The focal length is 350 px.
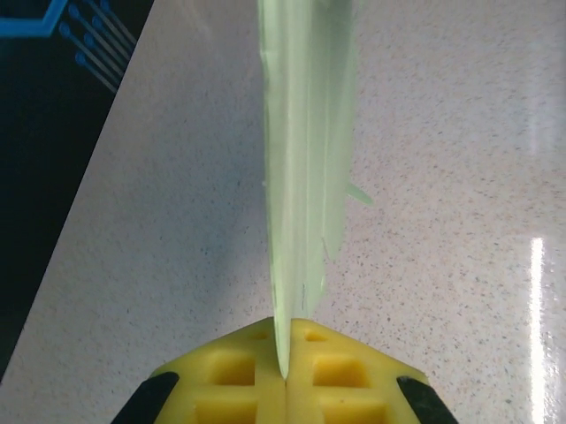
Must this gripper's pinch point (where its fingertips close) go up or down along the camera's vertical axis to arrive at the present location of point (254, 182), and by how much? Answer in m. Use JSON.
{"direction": "up", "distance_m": 0.076}

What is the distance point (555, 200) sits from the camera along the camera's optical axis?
0.400 meters

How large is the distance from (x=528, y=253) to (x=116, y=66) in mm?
697

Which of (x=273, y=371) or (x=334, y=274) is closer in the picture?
(x=273, y=371)

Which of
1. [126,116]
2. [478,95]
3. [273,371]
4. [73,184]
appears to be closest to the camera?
[273,371]

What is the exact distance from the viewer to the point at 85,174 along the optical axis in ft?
1.897

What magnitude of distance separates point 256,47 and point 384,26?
209 mm

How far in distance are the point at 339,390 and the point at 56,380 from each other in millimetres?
559

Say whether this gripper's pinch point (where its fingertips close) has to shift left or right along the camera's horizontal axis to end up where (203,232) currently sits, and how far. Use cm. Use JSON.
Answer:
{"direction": "left", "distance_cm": 11.4}

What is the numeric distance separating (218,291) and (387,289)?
0.710 feet

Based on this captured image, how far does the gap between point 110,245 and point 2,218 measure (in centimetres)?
14.0

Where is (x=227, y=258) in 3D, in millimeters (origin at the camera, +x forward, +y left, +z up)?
(471, 75, -64)

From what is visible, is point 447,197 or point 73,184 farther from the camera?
point 73,184

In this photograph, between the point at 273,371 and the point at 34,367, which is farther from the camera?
the point at 34,367

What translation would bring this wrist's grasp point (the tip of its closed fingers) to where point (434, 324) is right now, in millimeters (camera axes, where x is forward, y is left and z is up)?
(295, -171, -94)

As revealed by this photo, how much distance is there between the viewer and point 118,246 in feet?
1.698

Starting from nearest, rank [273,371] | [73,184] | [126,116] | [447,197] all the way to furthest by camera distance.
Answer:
[273,371]
[447,197]
[73,184]
[126,116]

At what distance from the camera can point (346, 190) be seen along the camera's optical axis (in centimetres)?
46.2

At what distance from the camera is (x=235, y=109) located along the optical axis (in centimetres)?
55.0

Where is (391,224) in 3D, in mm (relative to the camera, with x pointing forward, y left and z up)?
(435, -137, -17)

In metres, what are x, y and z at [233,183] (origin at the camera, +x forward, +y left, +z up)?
(0.507, 0.073, 0.042)

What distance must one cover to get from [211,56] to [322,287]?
44.1 centimetres

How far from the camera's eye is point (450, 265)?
15.88 inches

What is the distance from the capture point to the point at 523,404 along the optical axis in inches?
13.64

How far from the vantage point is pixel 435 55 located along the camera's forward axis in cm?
49.8

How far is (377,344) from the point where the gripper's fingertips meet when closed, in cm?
34.2

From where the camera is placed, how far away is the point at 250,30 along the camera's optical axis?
23.57 inches
